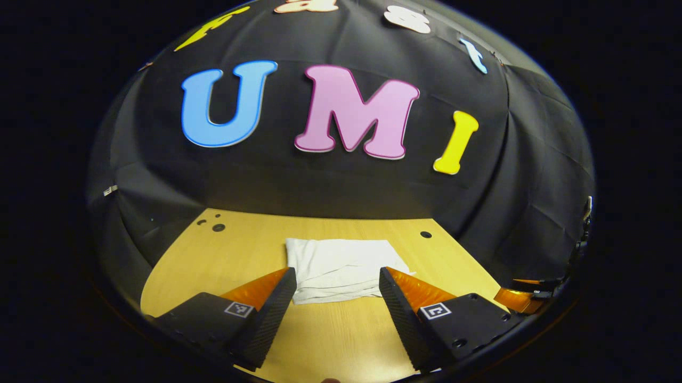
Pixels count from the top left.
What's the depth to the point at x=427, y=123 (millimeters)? about 460 millimeters
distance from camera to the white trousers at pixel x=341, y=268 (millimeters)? about 429 millimeters
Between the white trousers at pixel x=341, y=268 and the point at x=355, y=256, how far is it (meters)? about 0.062 meters
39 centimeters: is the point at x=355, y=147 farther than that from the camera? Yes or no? yes
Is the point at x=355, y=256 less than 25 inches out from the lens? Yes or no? yes
